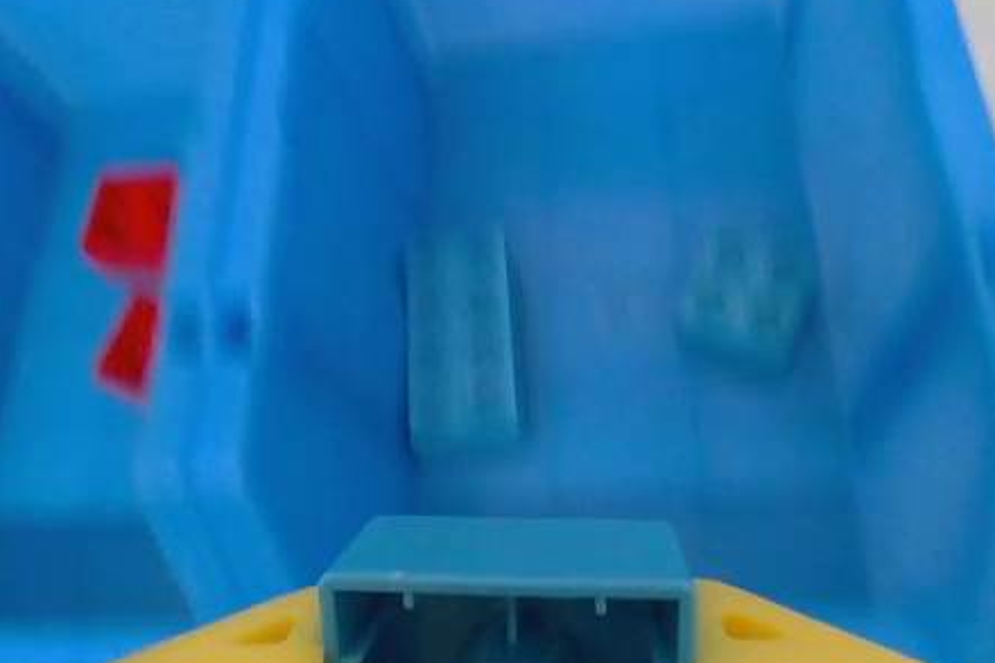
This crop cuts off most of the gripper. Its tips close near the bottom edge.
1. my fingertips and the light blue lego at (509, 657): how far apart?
Looks like 0.020 meters.
